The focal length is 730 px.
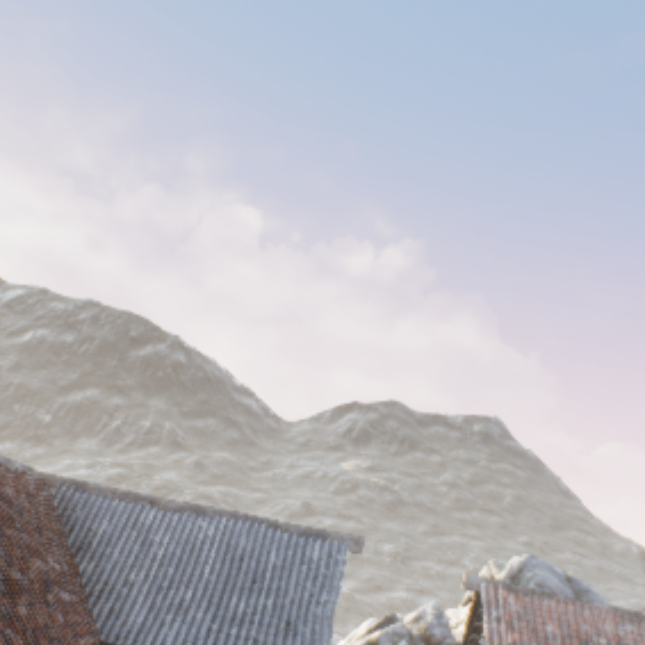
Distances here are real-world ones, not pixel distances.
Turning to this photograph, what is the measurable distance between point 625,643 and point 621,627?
0.42m

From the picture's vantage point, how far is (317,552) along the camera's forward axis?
632 inches

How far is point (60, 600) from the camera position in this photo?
12564mm

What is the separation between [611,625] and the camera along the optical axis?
16.4 m

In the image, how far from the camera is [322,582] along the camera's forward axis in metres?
15.4

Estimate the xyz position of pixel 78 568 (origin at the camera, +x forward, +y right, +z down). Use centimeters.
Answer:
(1486, -525, 541)

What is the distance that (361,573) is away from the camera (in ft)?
232

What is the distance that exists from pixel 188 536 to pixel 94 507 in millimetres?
2389

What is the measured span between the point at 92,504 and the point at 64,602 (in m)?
3.85

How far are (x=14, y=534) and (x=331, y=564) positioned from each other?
683cm

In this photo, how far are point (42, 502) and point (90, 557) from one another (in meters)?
1.61

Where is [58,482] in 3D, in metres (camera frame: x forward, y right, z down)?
(16.84, -6.39, 4.00)

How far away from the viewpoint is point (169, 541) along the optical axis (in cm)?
1579

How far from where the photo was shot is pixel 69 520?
16.0 meters

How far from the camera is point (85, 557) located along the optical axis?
15.2 m

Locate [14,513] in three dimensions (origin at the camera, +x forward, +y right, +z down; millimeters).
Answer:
(13255, -5893, 3775)

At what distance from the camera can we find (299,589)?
15.2m
